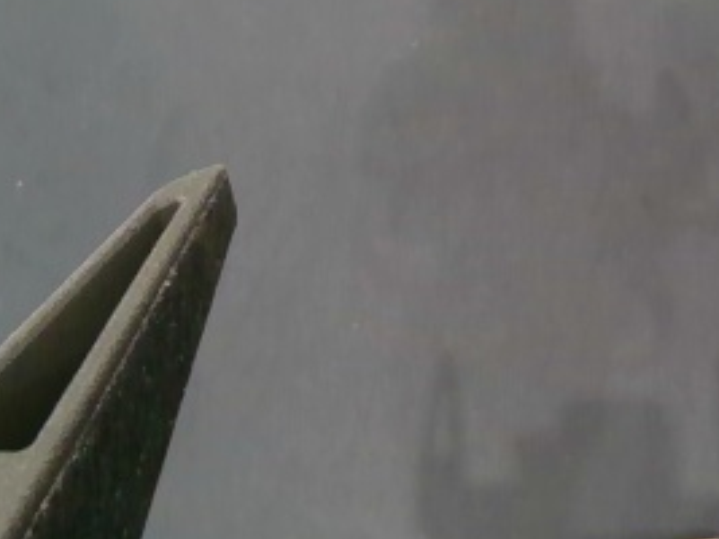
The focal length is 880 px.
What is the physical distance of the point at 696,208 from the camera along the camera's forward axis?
1.070 ft

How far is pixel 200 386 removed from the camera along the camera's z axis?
36.9 centimetres

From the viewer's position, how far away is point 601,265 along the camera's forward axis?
33.3 cm

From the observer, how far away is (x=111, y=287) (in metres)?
0.11

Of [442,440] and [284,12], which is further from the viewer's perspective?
[284,12]

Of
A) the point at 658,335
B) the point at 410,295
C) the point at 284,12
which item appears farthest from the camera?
the point at 284,12

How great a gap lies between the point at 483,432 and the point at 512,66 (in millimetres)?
147

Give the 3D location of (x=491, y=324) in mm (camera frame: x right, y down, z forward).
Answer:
(53, 22, 342)

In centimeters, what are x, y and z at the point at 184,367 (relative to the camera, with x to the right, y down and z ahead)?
(-2.0, 1.2, 11.1)

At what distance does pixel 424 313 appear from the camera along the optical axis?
1.145ft

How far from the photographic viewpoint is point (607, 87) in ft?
1.11

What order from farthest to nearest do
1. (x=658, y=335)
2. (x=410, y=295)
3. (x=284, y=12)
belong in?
(x=284, y=12) > (x=410, y=295) > (x=658, y=335)

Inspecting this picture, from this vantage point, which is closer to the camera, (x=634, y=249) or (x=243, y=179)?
(x=634, y=249)

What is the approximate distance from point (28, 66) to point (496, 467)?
263 mm

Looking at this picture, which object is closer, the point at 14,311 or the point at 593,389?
the point at 593,389

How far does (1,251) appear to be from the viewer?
0.40 metres

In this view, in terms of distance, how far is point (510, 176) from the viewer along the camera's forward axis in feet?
1.13

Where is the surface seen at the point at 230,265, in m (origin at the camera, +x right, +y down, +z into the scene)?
(-0.051, -0.002, 0.371)

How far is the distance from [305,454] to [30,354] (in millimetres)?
270

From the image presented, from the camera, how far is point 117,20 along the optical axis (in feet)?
1.29

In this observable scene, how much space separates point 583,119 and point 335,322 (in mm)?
128

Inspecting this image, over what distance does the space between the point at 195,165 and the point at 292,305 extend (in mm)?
73

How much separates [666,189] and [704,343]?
0.202ft
